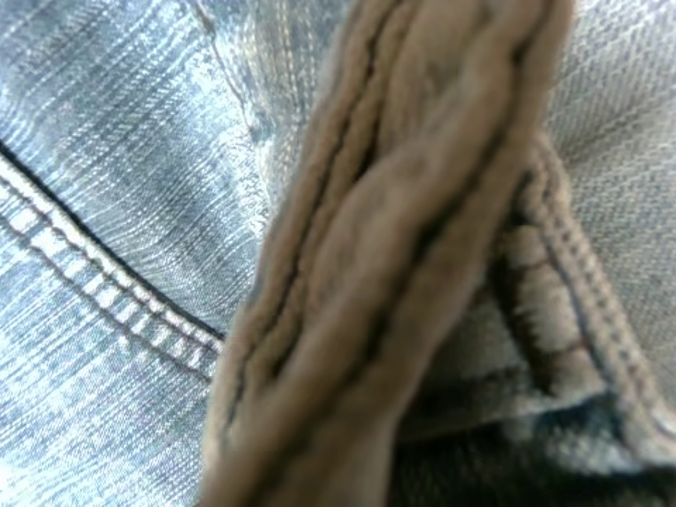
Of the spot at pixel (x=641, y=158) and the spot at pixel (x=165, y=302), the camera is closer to the spot at pixel (x=641, y=158).
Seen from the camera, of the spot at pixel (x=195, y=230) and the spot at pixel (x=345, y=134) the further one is the spot at pixel (x=195, y=230).
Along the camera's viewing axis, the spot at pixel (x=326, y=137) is 9.2 cm out.
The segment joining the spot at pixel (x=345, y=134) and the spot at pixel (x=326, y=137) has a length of 0.4 cm.
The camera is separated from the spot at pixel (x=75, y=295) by 13.0 cm.
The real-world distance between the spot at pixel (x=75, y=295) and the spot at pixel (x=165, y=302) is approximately 2.6 cm.
